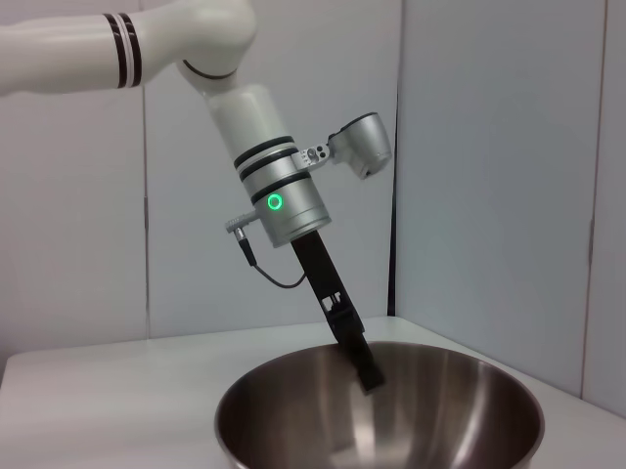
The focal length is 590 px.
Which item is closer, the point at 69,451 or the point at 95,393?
the point at 69,451

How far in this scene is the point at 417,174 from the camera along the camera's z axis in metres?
0.964

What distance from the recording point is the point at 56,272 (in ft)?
2.707

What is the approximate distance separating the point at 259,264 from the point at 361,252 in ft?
0.605

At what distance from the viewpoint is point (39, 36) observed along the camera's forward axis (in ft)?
1.337

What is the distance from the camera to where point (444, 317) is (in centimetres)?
92.0

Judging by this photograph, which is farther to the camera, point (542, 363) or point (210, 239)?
point (210, 239)

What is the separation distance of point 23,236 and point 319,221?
1.671ft

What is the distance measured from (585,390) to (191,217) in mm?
574

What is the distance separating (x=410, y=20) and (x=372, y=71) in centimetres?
9.9

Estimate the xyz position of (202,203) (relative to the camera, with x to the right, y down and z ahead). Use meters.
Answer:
(-0.176, -0.049, 0.893)

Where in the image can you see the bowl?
[381,415]

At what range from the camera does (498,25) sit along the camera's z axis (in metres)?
0.773

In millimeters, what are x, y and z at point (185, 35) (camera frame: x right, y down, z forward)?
(-100, -150, 447)

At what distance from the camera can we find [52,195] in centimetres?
81.1

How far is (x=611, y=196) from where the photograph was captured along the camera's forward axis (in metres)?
0.628

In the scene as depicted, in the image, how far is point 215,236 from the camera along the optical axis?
0.908 metres

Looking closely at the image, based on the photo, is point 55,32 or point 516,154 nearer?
point 55,32
